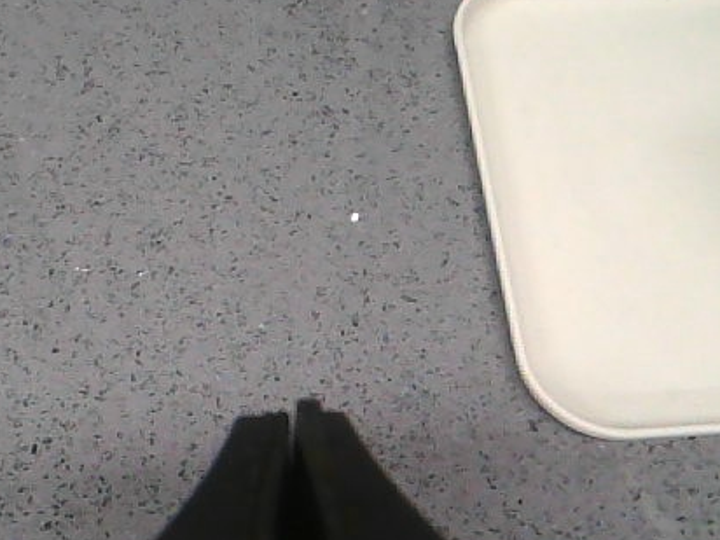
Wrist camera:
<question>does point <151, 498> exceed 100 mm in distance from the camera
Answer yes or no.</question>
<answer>Yes</answer>
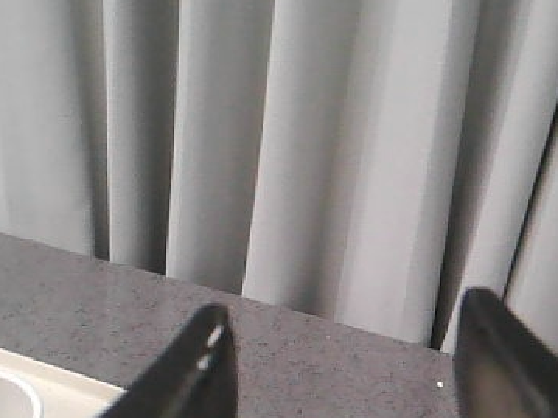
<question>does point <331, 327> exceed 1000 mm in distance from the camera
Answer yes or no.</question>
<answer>No</answer>
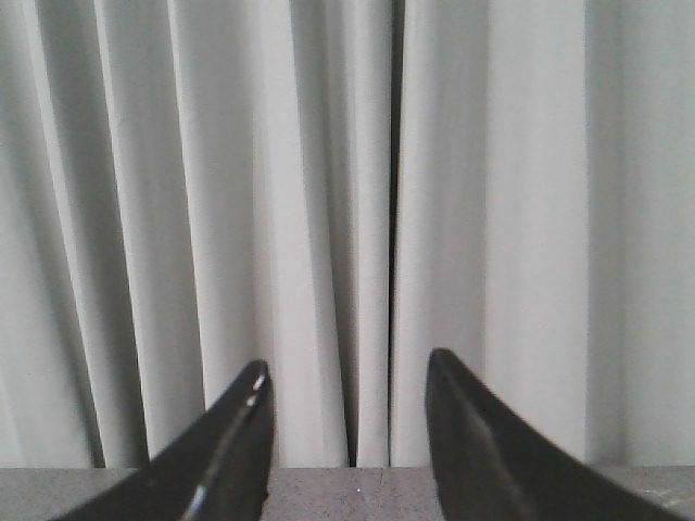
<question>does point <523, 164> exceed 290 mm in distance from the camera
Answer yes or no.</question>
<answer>Yes</answer>
